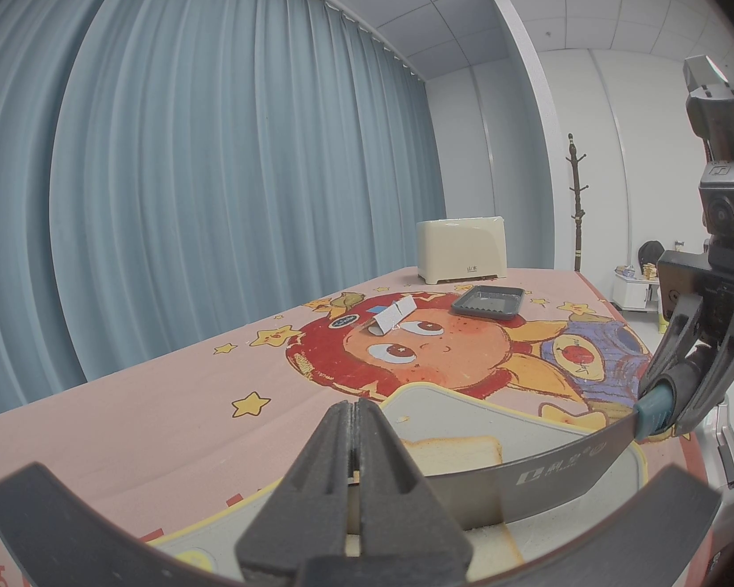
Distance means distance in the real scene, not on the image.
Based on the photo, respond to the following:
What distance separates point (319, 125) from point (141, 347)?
1345mm

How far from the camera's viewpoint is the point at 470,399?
0.172 metres

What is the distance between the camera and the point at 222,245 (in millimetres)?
781

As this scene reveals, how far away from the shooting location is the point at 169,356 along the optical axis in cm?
27.8

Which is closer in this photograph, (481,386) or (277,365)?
(481,386)

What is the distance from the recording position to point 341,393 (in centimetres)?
20.3

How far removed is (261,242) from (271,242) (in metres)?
0.043

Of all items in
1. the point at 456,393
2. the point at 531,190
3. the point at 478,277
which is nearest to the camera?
the point at 456,393

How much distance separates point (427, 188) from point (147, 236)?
237.3 cm

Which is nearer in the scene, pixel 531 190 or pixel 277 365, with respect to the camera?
pixel 277 365

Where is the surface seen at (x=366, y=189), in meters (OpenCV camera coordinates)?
(0.006, -0.692, 1.458)

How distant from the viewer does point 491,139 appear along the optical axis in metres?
2.185

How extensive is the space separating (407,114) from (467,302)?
7.759 ft

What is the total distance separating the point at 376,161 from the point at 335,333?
1.573 m

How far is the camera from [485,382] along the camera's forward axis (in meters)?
0.194

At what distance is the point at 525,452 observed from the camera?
11.3cm

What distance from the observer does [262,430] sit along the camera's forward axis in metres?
0.155

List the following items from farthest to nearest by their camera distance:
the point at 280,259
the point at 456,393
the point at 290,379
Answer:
the point at 280,259, the point at 290,379, the point at 456,393

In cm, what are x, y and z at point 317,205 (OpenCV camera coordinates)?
(-26.2, -47.8, 117.7)

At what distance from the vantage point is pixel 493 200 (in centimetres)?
239.8

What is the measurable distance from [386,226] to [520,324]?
1.470 meters

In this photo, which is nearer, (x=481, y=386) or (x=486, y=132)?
(x=481, y=386)

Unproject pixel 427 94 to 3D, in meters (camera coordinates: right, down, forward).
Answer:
(0.841, -2.569, 2.368)
